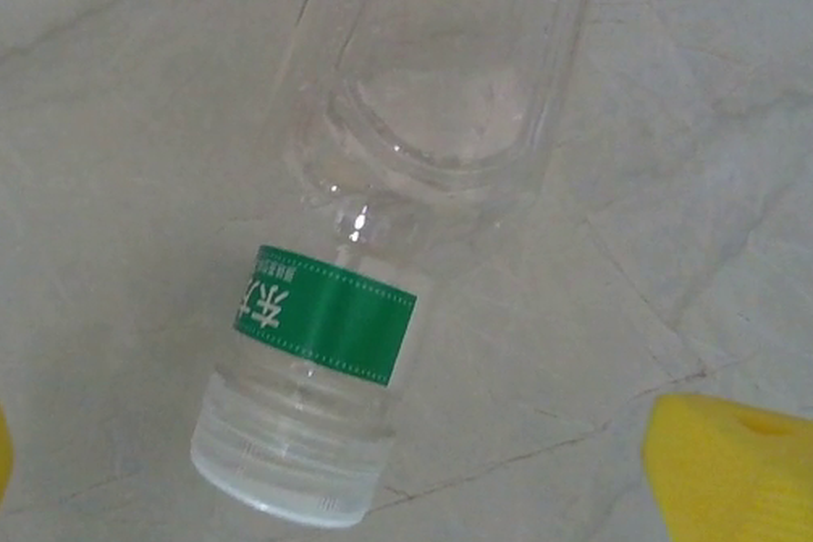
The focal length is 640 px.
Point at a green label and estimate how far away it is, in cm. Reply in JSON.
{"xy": [341, 321], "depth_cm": 12.1}
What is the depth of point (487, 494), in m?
0.169
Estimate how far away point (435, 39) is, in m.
0.184
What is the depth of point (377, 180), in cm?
12.2
